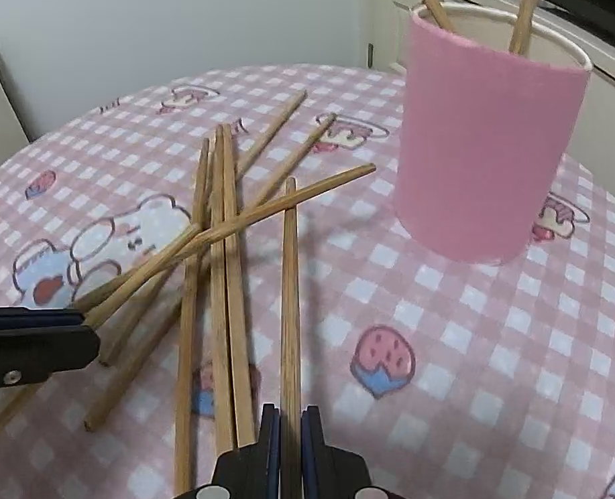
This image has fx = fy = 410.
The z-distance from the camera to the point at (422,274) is eight inches.
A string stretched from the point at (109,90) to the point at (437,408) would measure sixty-three inches.
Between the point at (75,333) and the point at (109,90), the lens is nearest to the point at (75,333).
